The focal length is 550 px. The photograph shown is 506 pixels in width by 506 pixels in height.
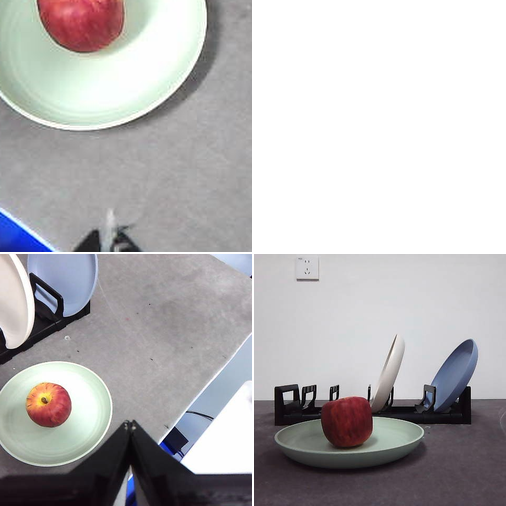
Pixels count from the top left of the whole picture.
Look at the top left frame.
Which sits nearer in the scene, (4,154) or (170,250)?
(170,250)

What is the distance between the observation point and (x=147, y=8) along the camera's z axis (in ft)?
1.626

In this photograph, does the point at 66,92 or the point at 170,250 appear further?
the point at 66,92

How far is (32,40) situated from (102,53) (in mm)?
65

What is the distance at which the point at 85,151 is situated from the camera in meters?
0.461

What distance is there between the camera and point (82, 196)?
1.466 feet

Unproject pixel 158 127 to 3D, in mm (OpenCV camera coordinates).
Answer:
(27, 2, 461)

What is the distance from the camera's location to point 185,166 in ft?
1.464

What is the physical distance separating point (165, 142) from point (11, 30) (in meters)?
0.173

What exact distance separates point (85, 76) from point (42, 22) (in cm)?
5.9

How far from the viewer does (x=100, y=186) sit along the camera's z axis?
44.8 centimetres

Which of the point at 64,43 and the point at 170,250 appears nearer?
the point at 170,250

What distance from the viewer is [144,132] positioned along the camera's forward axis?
461 mm

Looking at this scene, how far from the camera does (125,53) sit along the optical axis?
0.482 m

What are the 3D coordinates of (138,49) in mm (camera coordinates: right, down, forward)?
(11, -67, 482)

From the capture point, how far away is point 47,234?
0.439 metres

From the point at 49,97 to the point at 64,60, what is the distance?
0.120 ft
